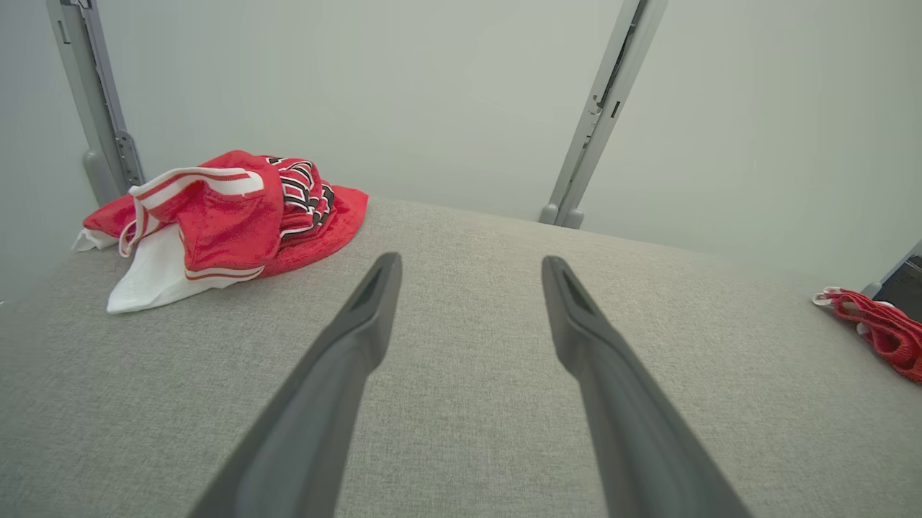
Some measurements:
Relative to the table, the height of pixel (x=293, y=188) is 6.2 centimetres.
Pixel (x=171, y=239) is 3.0 centimetres above the table.
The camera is 22.7 centimetres above the table.
